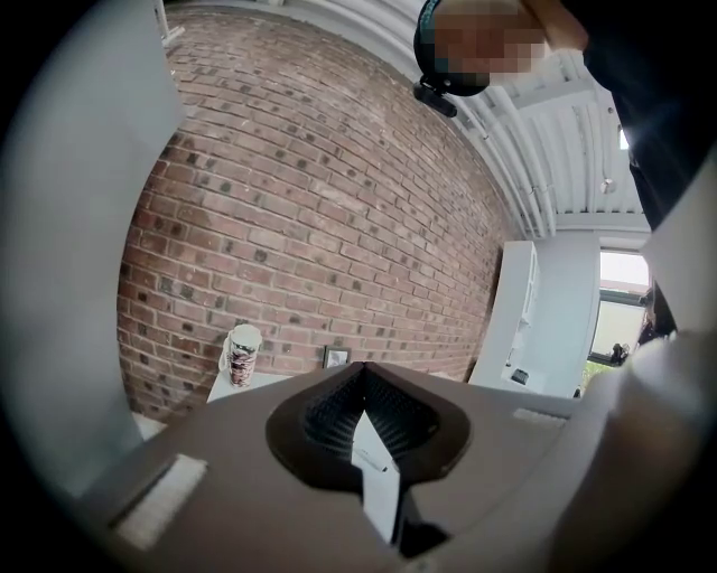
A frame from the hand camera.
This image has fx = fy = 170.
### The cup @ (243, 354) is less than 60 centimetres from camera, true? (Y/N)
Y

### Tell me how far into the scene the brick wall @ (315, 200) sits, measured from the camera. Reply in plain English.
The camera sees the brick wall @ (315, 200) at a depth of 52.8 centimetres.

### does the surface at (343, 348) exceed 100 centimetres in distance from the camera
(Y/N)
N

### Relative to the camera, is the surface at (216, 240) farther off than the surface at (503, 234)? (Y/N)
N

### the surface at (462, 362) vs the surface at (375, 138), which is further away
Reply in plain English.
Of the two, the surface at (462, 362) and the surface at (375, 138), the farther is the surface at (462, 362).

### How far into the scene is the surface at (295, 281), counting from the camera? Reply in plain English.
The surface at (295, 281) lies at roughly 53.4 centimetres from the camera.

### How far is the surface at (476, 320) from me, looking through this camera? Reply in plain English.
From where the picture was taken, the surface at (476, 320) is about 118.7 centimetres away.

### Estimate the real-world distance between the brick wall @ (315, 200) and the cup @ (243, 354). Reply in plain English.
Between the brick wall @ (315, 200) and the cup @ (243, 354), the distance is 51.5 centimetres.

